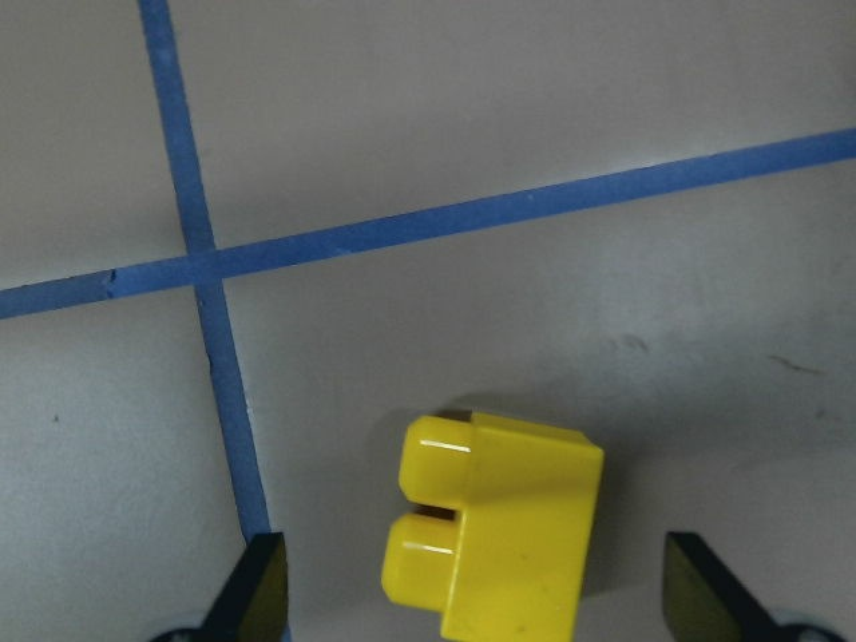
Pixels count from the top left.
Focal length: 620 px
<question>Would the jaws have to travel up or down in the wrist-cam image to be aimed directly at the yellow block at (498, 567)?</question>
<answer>Down.</answer>
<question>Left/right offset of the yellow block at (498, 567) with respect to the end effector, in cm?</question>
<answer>Right 0.6 cm.</answer>
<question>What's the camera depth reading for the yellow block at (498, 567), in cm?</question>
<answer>Around 17.3 cm.</answer>
